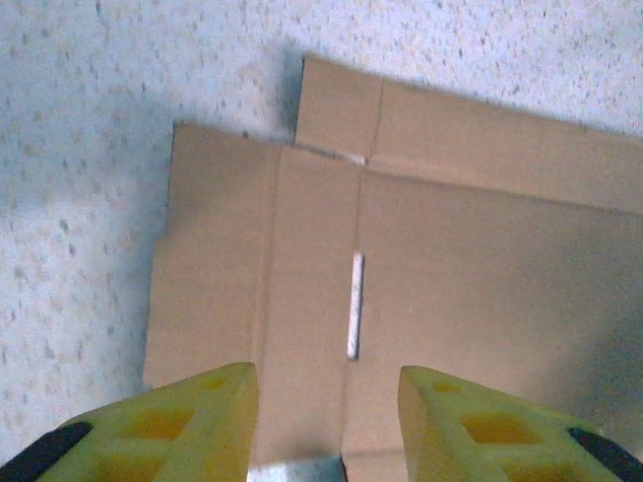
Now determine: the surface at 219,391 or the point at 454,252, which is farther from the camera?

The point at 454,252.

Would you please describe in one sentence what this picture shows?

A flattened piece of brown cardboard with creases and a narrow slot lies on a pale speckled surface, with two yellowish gripper fingers reaching in from the bottom edge.

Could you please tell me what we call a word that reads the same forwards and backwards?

A palindrome

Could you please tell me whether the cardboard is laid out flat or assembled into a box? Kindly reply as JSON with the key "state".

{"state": "laid out flat"}

